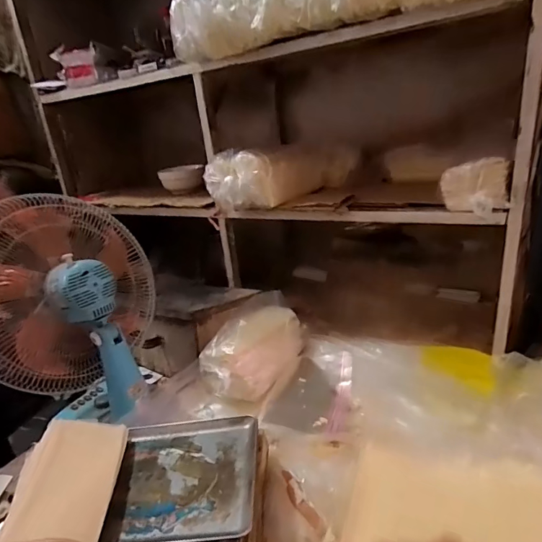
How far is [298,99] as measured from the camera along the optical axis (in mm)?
1405

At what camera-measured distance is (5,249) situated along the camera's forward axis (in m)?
0.826

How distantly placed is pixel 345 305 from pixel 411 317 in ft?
0.682

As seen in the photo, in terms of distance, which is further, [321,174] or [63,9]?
[63,9]

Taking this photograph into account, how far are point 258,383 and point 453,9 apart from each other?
79.8cm

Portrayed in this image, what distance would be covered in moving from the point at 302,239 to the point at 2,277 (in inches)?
41.96

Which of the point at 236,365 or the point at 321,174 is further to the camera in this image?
the point at 321,174

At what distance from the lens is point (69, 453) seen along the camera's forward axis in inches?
24.49

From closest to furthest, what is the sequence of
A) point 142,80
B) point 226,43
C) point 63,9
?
point 226,43
point 142,80
point 63,9

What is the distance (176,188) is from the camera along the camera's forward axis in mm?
1442

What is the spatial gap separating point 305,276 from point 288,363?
727mm

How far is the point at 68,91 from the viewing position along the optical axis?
4.639 feet

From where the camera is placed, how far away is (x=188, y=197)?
1429 millimetres

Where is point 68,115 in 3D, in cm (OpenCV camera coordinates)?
(-75.9, -57.8, 159.1)

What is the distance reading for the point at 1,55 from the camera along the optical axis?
177.9cm

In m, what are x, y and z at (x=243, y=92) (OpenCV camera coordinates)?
(-0.088, -0.567, 1.379)

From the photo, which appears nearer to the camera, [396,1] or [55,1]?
[396,1]

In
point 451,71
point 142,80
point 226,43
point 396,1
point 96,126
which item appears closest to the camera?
point 396,1

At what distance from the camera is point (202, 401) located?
93.8 cm

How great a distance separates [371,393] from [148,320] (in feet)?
1.832

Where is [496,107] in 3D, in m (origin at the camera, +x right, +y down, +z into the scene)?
(0.544, -0.390, 1.053)

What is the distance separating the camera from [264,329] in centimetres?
101.0

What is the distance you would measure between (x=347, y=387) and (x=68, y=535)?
0.610 metres
